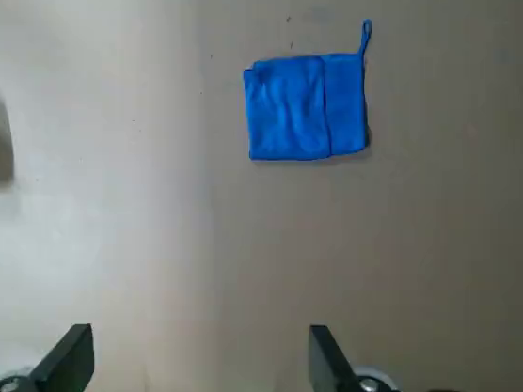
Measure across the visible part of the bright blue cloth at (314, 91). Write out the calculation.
Actual size ≈ 17.0 cm
Opposite edges: (246, 96), (363, 88)
Size in pixels = √((363 − 246)² + (96 − 88)²) = 117 px
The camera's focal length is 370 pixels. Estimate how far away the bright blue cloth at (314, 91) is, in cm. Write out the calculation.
Distance = focal length × actual size / size in pixels = 370 × 17.0 / 117 = 53.8 cm
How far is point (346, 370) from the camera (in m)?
0.11
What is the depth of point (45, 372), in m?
0.11
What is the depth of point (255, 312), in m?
0.61
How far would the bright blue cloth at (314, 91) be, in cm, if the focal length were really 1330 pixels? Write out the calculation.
Distance = focal length × actual size / size in pixels = 1330 × 17.0 / 117 = 193.2 cm
